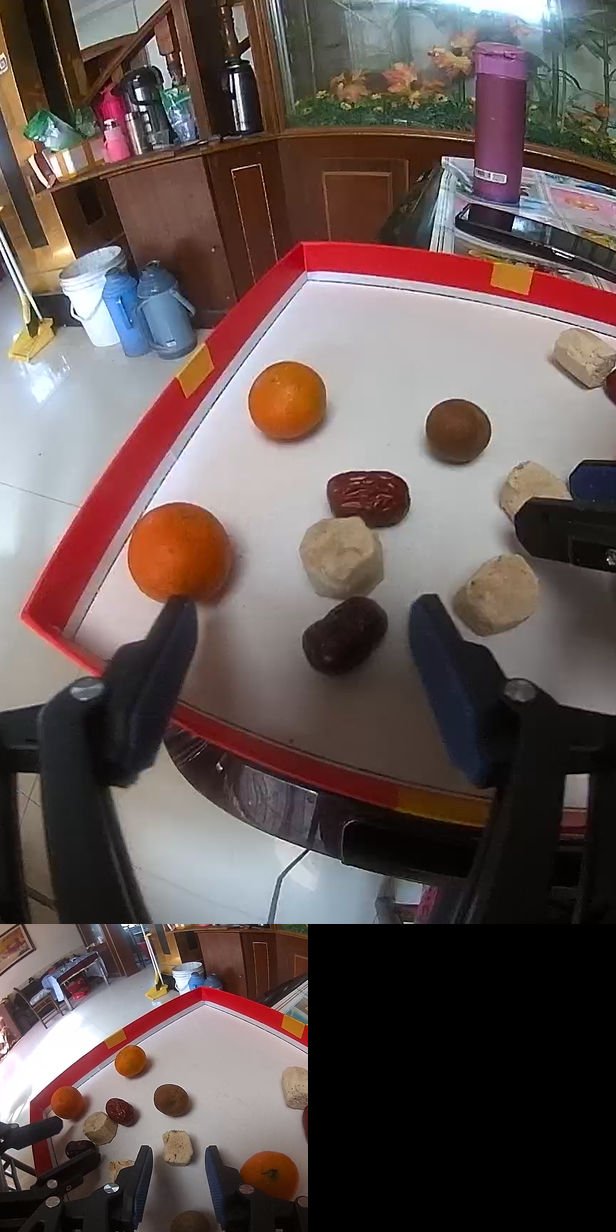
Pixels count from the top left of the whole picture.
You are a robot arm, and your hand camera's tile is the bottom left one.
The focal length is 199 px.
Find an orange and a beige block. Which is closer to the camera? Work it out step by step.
Orange: pixel (269, 1174), depth ~ 8.6 cm
Beige block: pixel (177, 1148), depth ~ 12.6 cm
Compare the depths: 8.6 < 12.6
Closer to the camera: orange
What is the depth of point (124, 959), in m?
2.779
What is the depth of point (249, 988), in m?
1.269
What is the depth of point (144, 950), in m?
2.939
